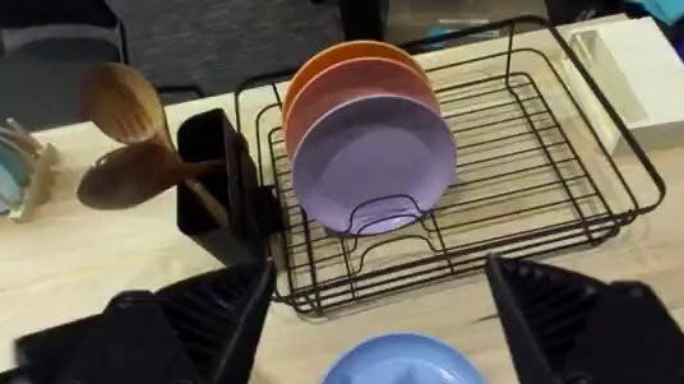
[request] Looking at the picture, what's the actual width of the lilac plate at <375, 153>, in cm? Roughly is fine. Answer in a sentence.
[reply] I'd estimate 17 cm.
